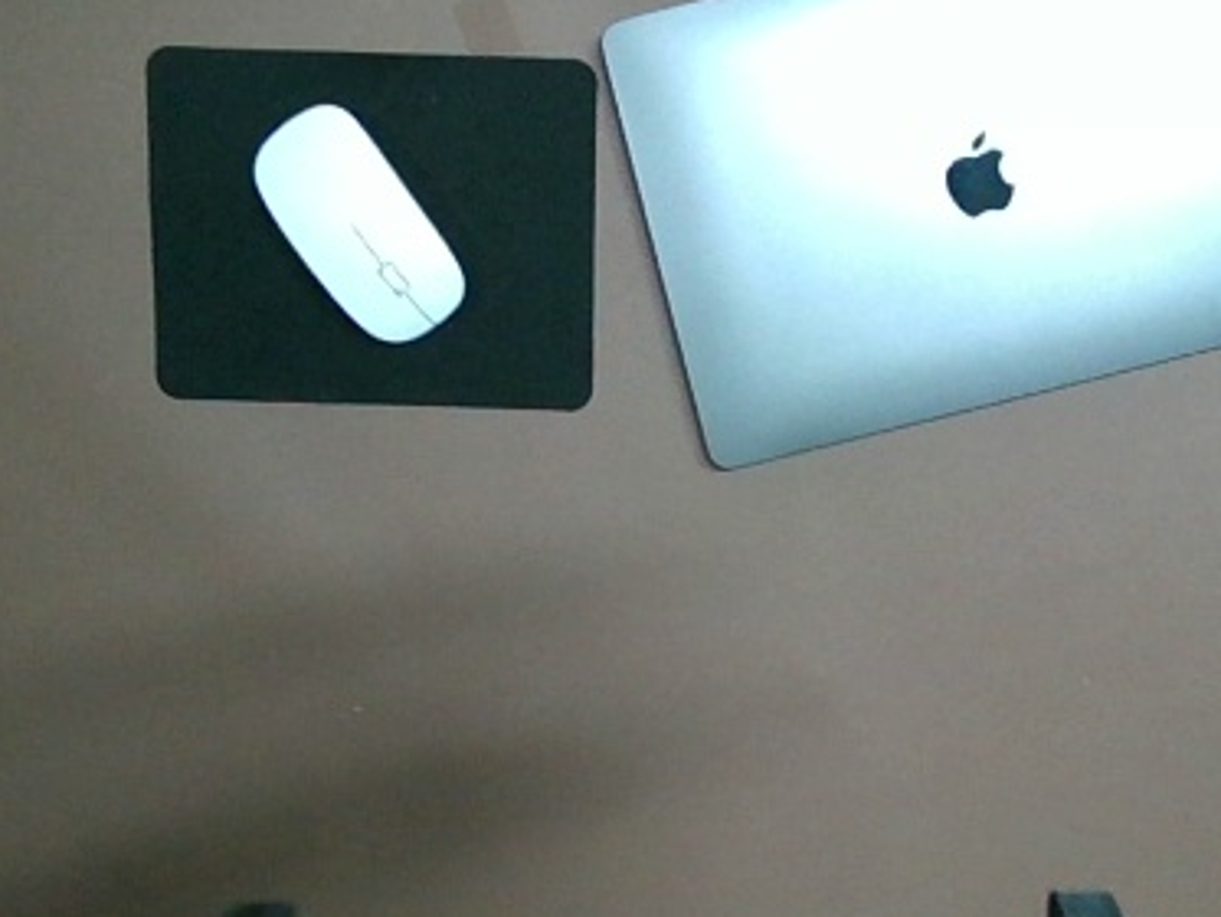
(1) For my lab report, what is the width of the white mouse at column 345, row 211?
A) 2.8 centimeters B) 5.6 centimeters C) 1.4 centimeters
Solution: B
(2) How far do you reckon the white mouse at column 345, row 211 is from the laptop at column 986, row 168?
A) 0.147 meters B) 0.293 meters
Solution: B
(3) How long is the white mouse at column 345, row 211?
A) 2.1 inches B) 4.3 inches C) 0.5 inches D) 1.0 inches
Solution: B
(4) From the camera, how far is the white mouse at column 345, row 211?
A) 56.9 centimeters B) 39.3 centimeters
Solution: A
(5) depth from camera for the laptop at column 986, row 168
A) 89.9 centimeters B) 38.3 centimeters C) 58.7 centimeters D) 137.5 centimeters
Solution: C
